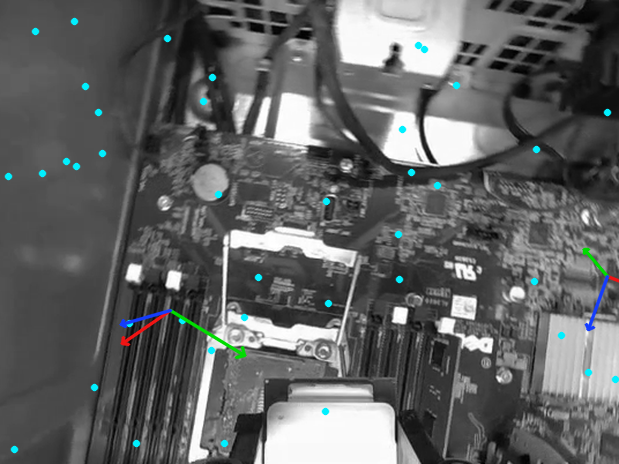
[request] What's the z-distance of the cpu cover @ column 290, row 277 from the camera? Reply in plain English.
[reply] From the viewpoint of this photo, the cpu cover @ column 290, row 277 is 25 centimetres away.
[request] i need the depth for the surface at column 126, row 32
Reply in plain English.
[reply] The scene depth at the surface at column 126, row 32 is 21 centimetres.
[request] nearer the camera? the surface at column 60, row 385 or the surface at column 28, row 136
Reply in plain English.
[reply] From the camera's viewpoint, the closer of the surface at column 60, row 385 and the surface at column 28, row 136 is the surface at column 28, row 136.
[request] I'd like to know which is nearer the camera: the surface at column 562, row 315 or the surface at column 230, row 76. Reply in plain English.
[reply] In the comparison between the surface at column 562, row 315 and the surface at column 230, row 76, the closer to the camera is the surface at column 562, row 315.
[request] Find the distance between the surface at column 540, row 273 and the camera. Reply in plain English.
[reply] In this image, the depth of the surface at column 540, row 273 is roughly 25 centimetres.
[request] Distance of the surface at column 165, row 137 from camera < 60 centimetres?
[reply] Yes
